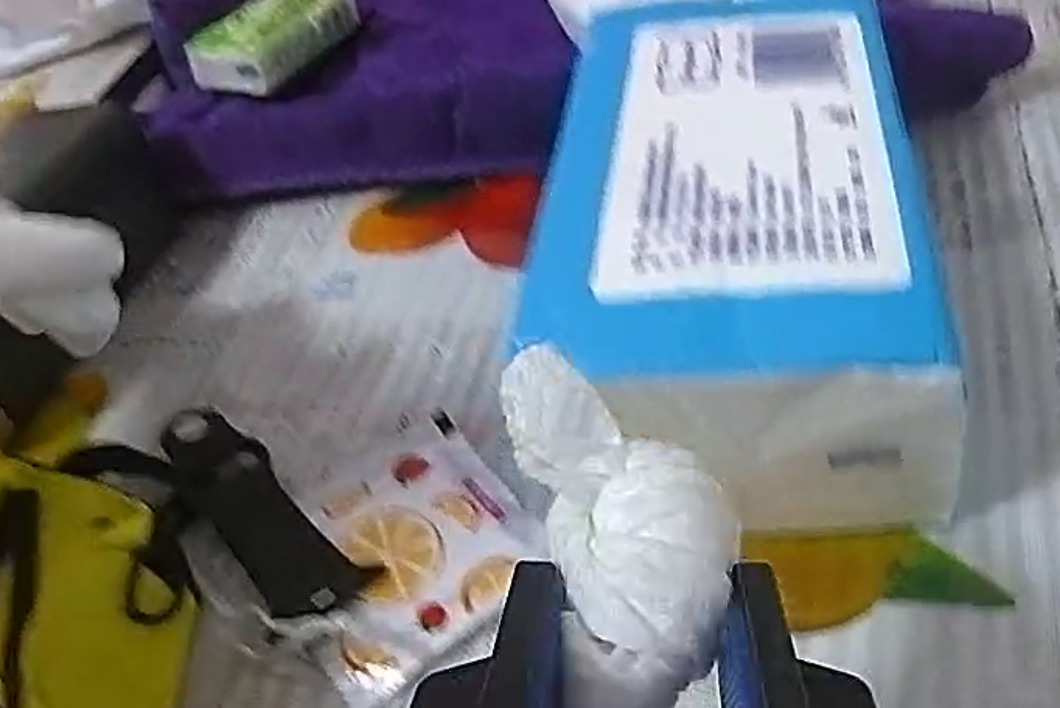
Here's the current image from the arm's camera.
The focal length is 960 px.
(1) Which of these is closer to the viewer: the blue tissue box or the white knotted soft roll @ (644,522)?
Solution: The white knotted soft roll.
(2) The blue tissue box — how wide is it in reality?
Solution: 8.6 cm.
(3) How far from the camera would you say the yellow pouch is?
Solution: 18.4 cm.
